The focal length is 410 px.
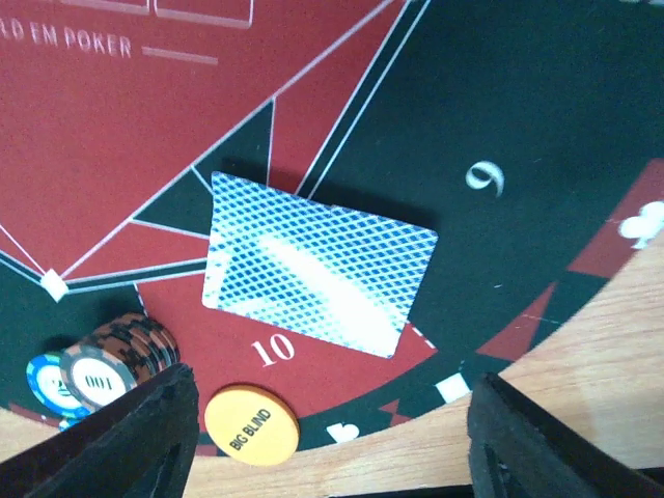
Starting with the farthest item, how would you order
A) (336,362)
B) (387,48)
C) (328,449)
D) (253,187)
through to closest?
1. (328,449)
2. (336,362)
3. (253,187)
4. (387,48)

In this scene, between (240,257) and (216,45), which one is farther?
(240,257)

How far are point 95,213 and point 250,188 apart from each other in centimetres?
7.6

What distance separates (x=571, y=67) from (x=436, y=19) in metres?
0.043

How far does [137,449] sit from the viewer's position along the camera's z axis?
6.9 centimetres

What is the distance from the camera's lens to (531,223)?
141mm

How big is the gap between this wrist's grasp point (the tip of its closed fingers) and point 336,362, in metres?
0.086

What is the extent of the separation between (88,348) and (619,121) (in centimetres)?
21.7

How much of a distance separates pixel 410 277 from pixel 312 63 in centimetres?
8.2

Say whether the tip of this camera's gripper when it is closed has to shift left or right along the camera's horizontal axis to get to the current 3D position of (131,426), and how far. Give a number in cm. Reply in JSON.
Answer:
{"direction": "left", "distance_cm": 3.5}

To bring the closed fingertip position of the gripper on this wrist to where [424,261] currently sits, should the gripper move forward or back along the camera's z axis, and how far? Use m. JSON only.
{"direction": "forward", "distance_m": 0.051}

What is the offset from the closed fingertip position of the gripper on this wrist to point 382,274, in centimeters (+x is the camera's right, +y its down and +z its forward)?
(1.7, -2.2, 5.7)

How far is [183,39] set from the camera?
5.54 inches

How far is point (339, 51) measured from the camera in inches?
5.22

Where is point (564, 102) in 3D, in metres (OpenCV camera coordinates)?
(0.073, -0.045, 0.125)

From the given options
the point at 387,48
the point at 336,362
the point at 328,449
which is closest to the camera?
the point at 387,48

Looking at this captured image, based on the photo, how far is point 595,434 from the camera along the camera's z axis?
0.552 ft

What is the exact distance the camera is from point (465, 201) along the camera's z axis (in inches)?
5.63

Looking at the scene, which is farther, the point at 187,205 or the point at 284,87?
the point at 187,205

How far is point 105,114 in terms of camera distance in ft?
0.515

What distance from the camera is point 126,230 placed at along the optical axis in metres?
0.175

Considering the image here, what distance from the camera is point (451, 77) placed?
129 millimetres

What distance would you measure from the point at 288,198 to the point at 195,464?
17.3 centimetres

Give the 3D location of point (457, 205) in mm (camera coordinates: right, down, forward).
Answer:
(45, -15, 144)

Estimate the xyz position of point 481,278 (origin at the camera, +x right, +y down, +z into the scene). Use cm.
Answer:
(5.7, 1.2, 15.2)

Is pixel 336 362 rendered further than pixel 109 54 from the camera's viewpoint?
Yes
